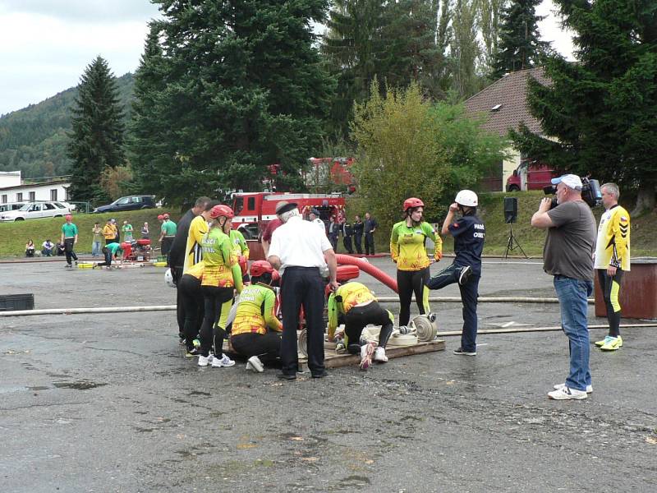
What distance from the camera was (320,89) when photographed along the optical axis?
155ft

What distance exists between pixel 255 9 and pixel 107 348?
35.8 metres

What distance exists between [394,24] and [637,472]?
2189 inches

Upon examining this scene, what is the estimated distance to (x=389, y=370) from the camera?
9078 millimetres

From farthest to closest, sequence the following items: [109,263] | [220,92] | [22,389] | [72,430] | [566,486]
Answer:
[220,92], [109,263], [22,389], [72,430], [566,486]

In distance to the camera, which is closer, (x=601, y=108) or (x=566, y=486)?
(x=566, y=486)

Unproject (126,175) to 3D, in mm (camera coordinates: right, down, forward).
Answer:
(-15971, -5627, 64812)

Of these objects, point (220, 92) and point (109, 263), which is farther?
point (220, 92)

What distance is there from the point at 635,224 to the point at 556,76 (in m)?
6.90

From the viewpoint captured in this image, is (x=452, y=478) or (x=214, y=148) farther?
(x=214, y=148)

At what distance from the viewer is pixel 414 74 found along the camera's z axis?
6075 cm

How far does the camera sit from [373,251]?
37094 millimetres

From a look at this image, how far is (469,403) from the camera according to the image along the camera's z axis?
24.4 feet

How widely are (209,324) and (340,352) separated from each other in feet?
5.16

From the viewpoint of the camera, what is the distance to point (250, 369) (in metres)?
9.16

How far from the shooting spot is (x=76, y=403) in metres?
7.66

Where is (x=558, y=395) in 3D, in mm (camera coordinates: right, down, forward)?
(2107, 1368, 7512)

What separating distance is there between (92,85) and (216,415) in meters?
68.8

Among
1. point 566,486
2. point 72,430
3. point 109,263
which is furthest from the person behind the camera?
point 109,263

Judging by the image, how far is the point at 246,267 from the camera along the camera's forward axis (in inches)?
471

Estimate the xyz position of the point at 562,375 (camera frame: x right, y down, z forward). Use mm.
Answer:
(2456, 1360, 8602)

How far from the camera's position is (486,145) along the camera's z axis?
41.8m

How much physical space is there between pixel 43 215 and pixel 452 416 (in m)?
61.8
